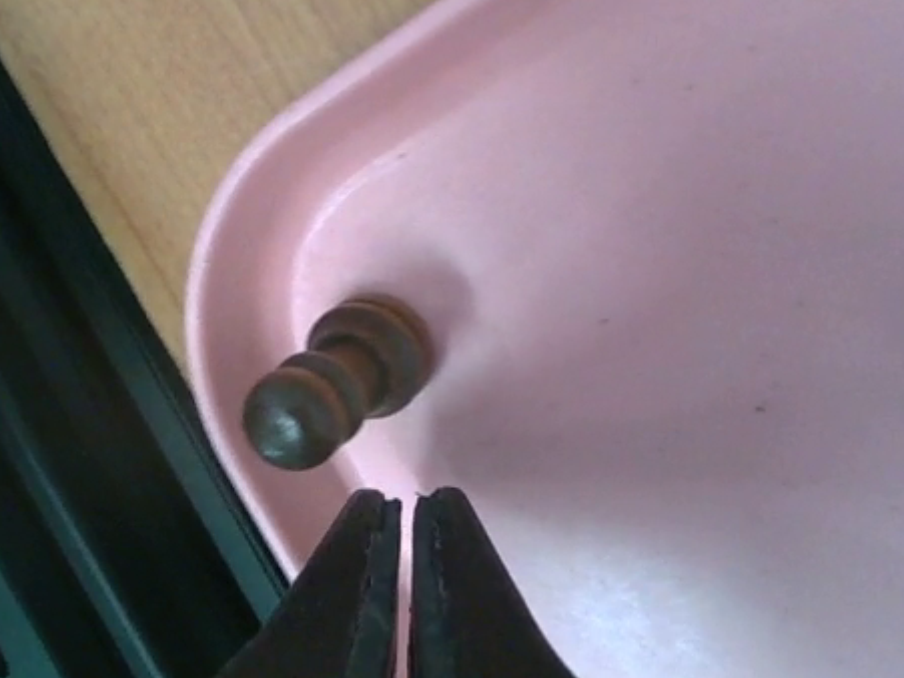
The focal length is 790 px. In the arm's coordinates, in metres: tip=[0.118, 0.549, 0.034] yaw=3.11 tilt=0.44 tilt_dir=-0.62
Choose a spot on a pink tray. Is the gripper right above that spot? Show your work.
Pink tray: at (694, 175)
Spot straight below the gripper: (441, 491)
Offset right in the picture ~ 0.029 m
Offset up in the picture ~ 0.044 m
Picture right, in the arm's axes = (cos(yaw), sin(yaw)) = (cos(3.11), sin(3.11)) = (-1.000, 0.032)
Picture up, in the arm's axes = (-sin(yaw), cos(yaw)) = (-0.032, -1.000)
Move = offset right * picture right + offset up * picture up = 0.029 * (-1.000, 0.032) + 0.044 * (-0.032, -1.000) = (-0.030, -0.043) m
Goal = tip + move = (0.118, 0.549) + (-0.030, -0.043) = (0.088, 0.506) m
Distance to move = sqrt((-0.030)**2 + (-0.043)**2) = 0.052 m
Lined up (within 0.02 m)? 0.052 >= 0.02, so no
